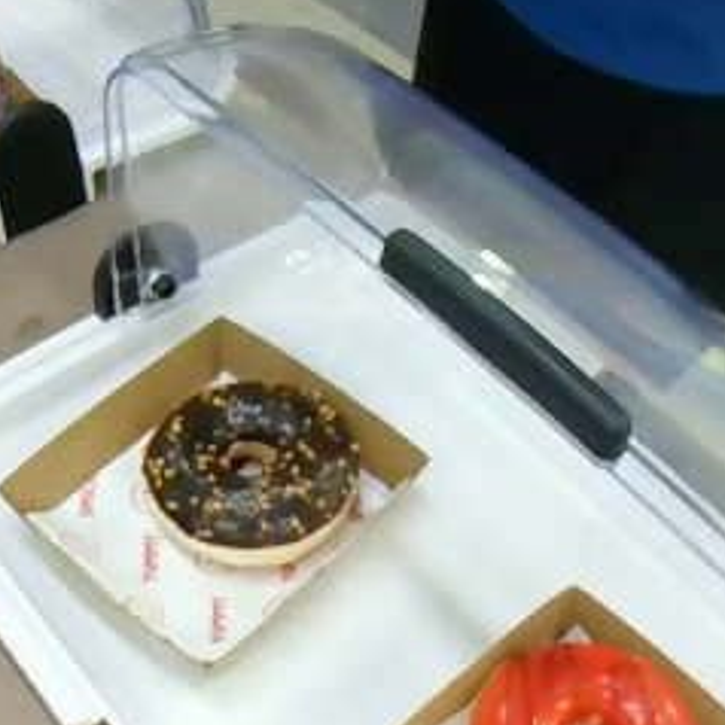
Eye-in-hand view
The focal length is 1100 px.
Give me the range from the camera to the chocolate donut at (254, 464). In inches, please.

The chocolate donut at (254, 464) sits about 18.8 in away.

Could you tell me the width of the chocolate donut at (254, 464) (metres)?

Best guess: 0.093 m.

